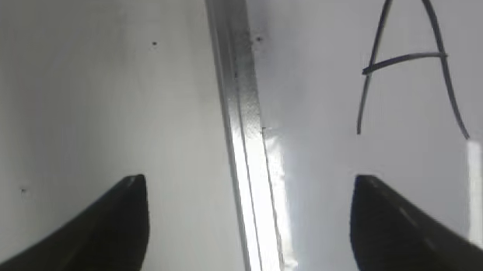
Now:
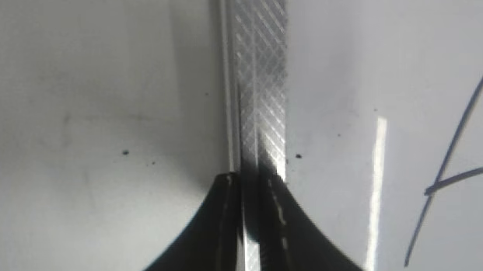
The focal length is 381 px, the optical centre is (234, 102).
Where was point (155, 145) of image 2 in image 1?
[173, 36]
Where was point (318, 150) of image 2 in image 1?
[277, 39]
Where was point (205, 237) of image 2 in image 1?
on the gripper
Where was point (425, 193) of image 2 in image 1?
[363, 73]
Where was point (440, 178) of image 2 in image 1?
[373, 62]
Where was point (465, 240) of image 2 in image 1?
[409, 117]
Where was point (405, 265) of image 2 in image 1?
[358, 132]
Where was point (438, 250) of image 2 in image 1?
[386, 124]
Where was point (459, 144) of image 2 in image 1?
[384, 36]
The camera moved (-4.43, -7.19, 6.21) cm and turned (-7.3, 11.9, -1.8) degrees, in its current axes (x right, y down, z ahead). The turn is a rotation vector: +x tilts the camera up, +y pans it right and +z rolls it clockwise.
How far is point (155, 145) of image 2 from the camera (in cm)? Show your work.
Same point in image 1: (173, 36)
Lens distortion: small
Corrected for the turn = (173, 36) rotated by (7.3, -11.9, 1.8) degrees = (87, -24)
Parallax in y = -24 - 145 = -169 px
Pixels from centre = -24 - 102 = -126 px
Depth = (focal length * move down - pixels from centre * move ahead) / parallax = (381 * (-7.19) - (-126) * 6.21) / (-169) = (-2739.39 - (-782.46)) / (-169) = -1956.93 / (-169) = 11.6 cm
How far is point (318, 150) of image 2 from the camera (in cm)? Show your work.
Same point in image 1: (277, 39)
Lens distortion: small
Corrected for the turn = (277, 39) rotated by (7.3, -11.9, 1.8) degrees = (200, -12)
Parallax in y = -12 - 150 = -162 px
Pixels from centre = -12 - 102 = -114 px
Depth = (focal length * move down - pixels from centre * move ahead) / parallax = (381 * (-7.19) - (-114) * 6.21) / (-162) = (-2739.39 - (-707.94)) / (-162) = -2031.45 / (-162) = 12.5 cm
